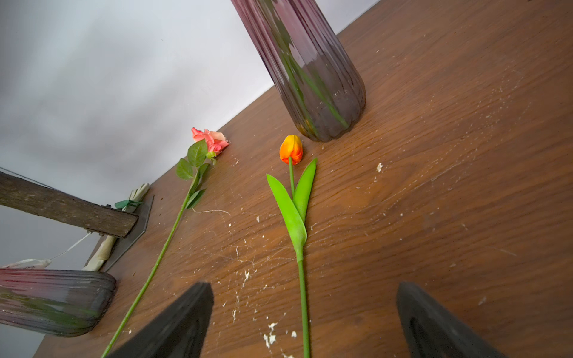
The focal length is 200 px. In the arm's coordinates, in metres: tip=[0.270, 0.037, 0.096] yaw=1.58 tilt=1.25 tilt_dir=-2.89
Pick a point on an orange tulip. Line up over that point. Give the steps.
Orange tulip: pixel (291, 147)
Where the gripper would land: (369, 322)
Offset right in the picture ≈ -0.056 m
Offset up in the picture ≈ 0.193 m
Picture right, in the arm's axes = (cos(yaw), sin(yaw)) = (cos(1.58), sin(1.58)) = (-0.009, 1.000)
Picture up, in the arm's axes = (-sin(yaw), cos(yaw)) = (-1.000, -0.009)
Move = offset right × picture right + offset up × picture up = -0.056 × (-0.009, 1.000) + 0.193 × (-1.000, -0.009) = (-0.192, -0.058) m
New position = tip + move = (0.270, 0.037) + (-0.192, -0.058) = (0.078, -0.021) m
Length of the move = √((-0.192)² + (-0.058)²) = 0.201 m
Lined up to begin with (within 0.02 m)? 0.201 ≥ 0.02, so no
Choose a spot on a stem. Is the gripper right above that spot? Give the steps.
Stem: pixel (130, 311)
Where the gripper would land: (369, 322)
Offset right in the picture ≈ -0.402 m
Offset up in the picture ≈ 0.038 m
Picture right, in the arm's axes = (cos(yaw), sin(yaw)) = (cos(1.58), sin(1.58)) = (-0.009, 1.000)
Picture up, in the arm's axes = (-sin(yaw), cos(yaw)) = (-1.000, -0.009)
Move = offset right × picture right + offset up × picture up = -0.402 × (-0.009, 1.000) + 0.038 × (-1.000, -0.009) = (-0.034, -0.402) m
New position = tip + move = (0.270, 0.037) + (-0.034, -0.402) = (0.236, -0.365) m
Length of the move = √((-0.034)² + (-0.402)²) = 0.403 m
Lined up (within 0.02 m)? 0.403 ≥ 0.02, so no
